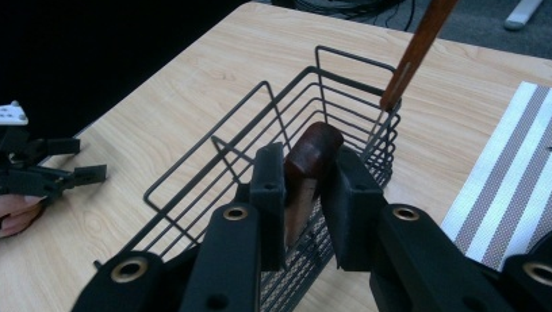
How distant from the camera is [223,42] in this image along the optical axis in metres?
0.54

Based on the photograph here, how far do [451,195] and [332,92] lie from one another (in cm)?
19.5

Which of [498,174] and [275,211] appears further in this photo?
[498,174]

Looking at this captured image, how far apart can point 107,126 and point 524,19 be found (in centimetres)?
155.5

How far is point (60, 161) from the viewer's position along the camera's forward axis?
44.9cm

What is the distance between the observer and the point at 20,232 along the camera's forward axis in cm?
38.0

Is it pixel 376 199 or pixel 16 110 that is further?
pixel 16 110

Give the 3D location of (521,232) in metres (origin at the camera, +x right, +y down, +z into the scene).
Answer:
(0.206, 0.065, 0.246)

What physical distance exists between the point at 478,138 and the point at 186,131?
35.8 centimetres

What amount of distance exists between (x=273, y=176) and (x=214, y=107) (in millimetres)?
373

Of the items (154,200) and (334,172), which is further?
(154,200)

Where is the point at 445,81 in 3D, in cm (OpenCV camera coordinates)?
(20.9, -9.2, 36.0)

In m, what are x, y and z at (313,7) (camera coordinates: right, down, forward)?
(0.204, -0.817, 1.605)

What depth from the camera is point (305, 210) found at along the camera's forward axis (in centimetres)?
9.8

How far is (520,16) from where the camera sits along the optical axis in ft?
3.95

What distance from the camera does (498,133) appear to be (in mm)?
304

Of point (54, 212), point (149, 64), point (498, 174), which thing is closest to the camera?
point (498, 174)

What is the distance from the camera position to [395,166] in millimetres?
310

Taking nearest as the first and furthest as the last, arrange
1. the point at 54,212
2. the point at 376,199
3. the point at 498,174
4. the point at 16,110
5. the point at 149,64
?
1. the point at 376,199
2. the point at 498,174
3. the point at 16,110
4. the point at 54,212
5. the point at 149,64

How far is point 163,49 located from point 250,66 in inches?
33.64

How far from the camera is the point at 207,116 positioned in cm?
42.7

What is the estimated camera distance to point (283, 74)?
44.1 cm

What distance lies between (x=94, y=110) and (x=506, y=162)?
1151 mm
